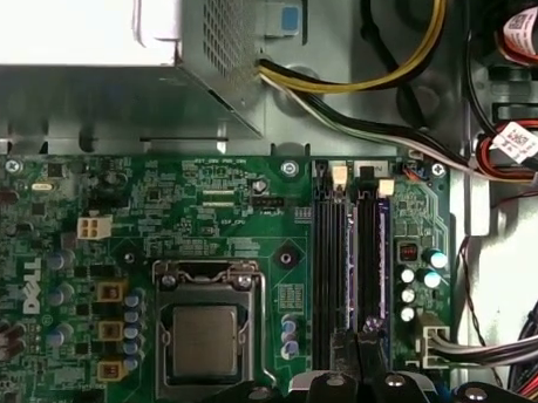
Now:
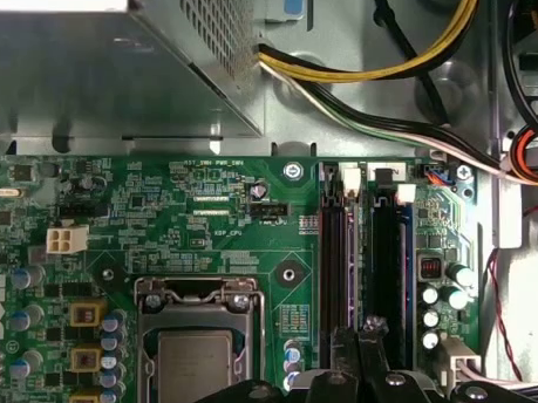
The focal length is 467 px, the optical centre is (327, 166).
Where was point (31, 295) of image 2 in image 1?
[62, 276]
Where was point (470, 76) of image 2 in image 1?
[446, 85]
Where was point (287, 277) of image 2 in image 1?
[284, 260]
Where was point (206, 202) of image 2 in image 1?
[214, 195]
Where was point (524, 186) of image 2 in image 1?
[492, 182]
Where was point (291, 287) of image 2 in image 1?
[287, 269]
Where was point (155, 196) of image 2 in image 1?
[169, 190]
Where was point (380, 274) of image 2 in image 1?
[364, 257]
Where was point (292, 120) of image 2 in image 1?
[288, 122]
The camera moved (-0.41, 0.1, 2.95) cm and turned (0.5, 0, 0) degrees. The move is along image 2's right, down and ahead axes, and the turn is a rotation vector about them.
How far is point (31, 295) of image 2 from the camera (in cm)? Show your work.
Match in image 1: (62, 276)
Lens distortion: small
Corrected for the turn = (62, 276) rotated by (-0.5, 0, 0) degrees = (61, 280)
Shift in x = 61 - 31 = 30 px
Pixels from centre = 61 - 327 = -266 px
Depth = (focal length × move right - pixels from centre × move ahead) / shift = (467 × (-0.41) - (-266) × 2.95) / 30 = (-191.47 - (-784.7)) / 30 = 593.23 / 30 = 19.8 cm
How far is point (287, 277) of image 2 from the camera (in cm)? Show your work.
Match in image 1: (284, 260)
Lens distortion: small
Corrected for the turn = (284, 260) rotated by (-0.5, 0, 0) degrees = (284, 264)
Shift in y = 264 - 277 = -13 px
Pixels from centre = 264 - 166 = 98 px
Depth = (focal length × move down - pixels from centre × move ahead) / shift = (467 × 0.1 - 98 × 2.95) / (-13) = (46.7 - 289.1) / (-13) = -242.4 / (-13) = 18.6 cm
